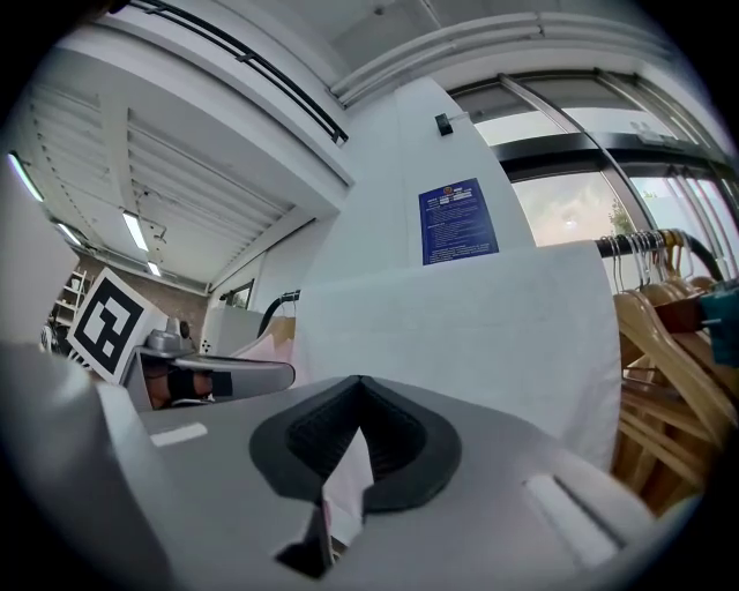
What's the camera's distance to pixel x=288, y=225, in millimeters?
1596 mm from the camera.
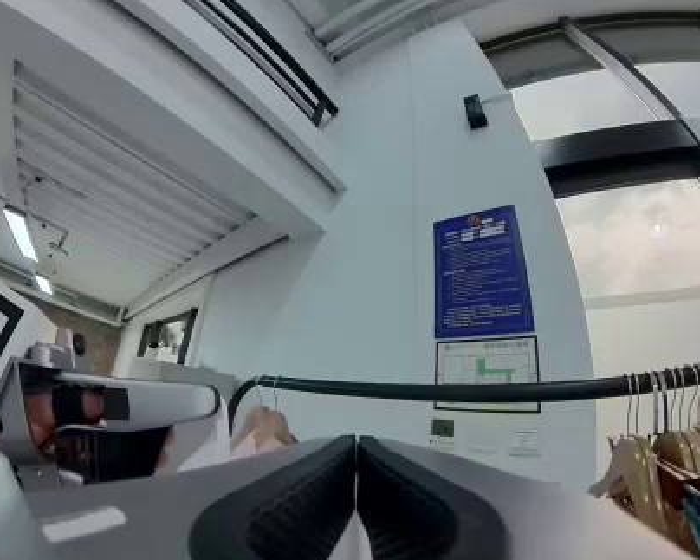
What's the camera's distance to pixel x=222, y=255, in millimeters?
2000 mm from the camera.
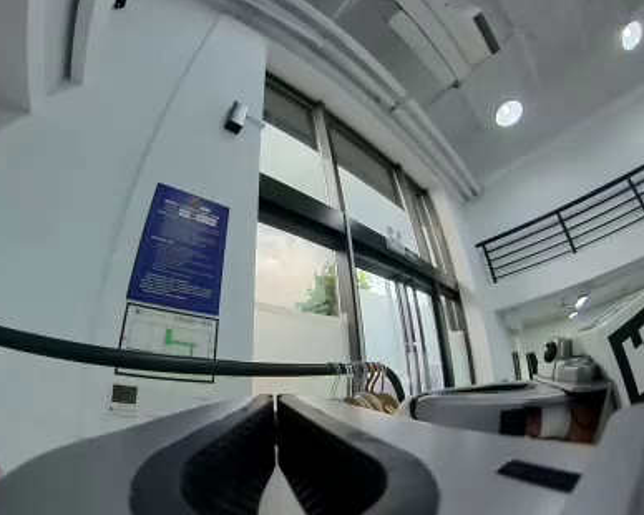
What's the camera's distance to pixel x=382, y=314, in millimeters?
2147 mm from the camera.
